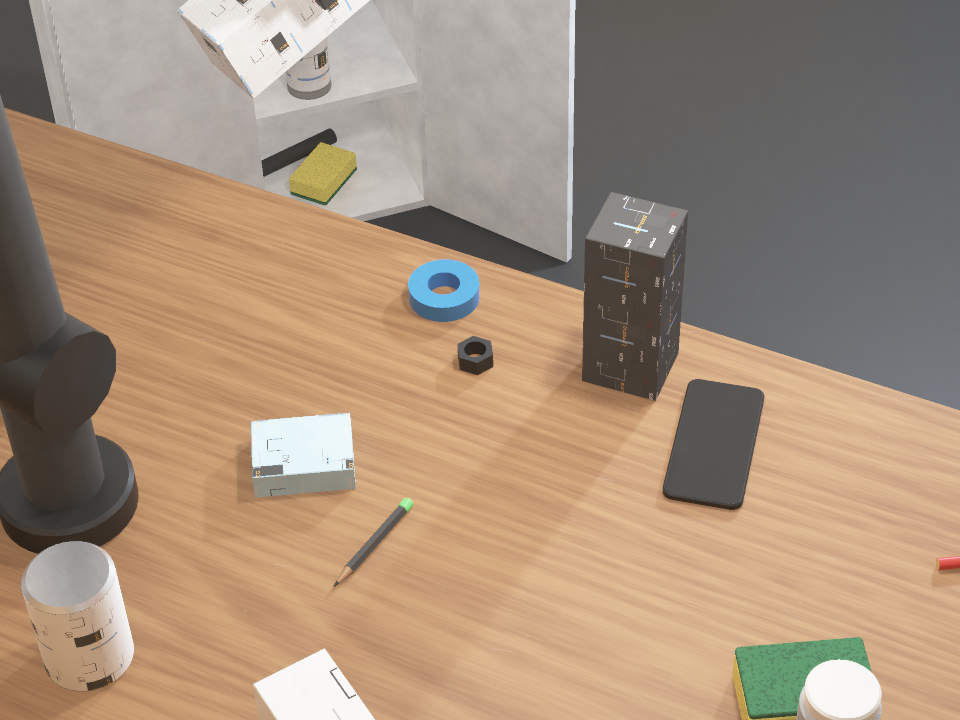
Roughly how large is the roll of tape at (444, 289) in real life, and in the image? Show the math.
Actual span ≈ 6.7 cm
Opposite edges: (409, 293), (478, 287)
Span in the image = √((478 - 409)² + (293 - 287)²) = 69 px
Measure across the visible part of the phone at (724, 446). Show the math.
Actual span ≈ 7.1 cm
Opposite edges: (675, 436), (752, 452)
Span in the image = √((752 - 675)² + (452 - 436)²) = 79 px
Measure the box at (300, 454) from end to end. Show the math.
Actual span ≈ 8.9 cm
Opposite edges: (252, 459), (352, 450)
Span in the image = √((352 - 252)² + (459 - 450)²) = 100 px
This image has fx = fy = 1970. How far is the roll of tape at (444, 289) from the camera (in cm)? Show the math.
Distance from the camera = focal length · actual span / span in the image = 1970 · 6.7 / 69 = 191.3 cm
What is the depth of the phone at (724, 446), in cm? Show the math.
Distance from the camera = focal length · actual span / span in the image = 1970 · 7.1 / 79 = 177.1 cm
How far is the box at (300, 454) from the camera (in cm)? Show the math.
Distance from the camera = focal length · actual span / span in the image = 1970 · 8.9 / 100 = 175.3 cm
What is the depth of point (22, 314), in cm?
154.2
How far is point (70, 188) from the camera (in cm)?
207.0
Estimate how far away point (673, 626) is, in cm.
164.9
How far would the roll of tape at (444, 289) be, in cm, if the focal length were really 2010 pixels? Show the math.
Distance from the camera = focal length · actual span / span in the image = 2010 · 6.7 / 69 = 195.2 cm
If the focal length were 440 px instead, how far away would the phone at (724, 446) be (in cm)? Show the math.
Distance from the camera = focal length · actual span / span in the image = 440 · 7.1 / 79 = 39.5 cm
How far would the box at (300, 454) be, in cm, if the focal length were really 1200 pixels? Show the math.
Distance from the camera = focal length · actual span / span in the image = 1200 · 8.9 / 100 = 106.8 cm
